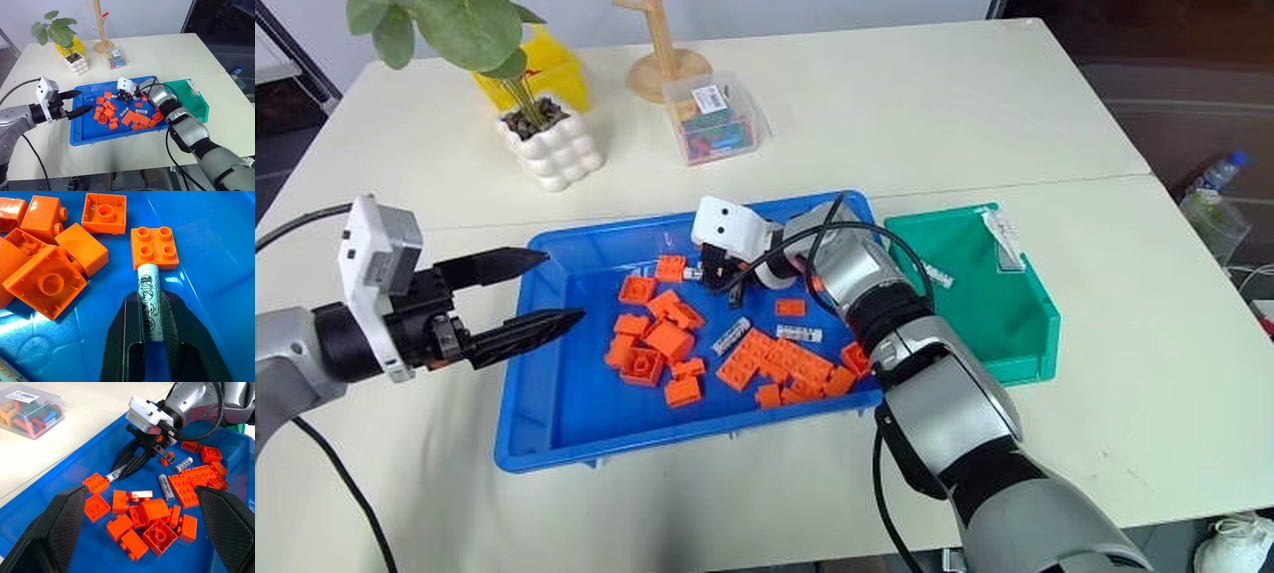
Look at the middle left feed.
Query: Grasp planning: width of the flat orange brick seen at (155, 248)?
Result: Approx. 3.3 cm
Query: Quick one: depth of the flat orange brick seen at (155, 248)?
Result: Approx. 11.5 cm
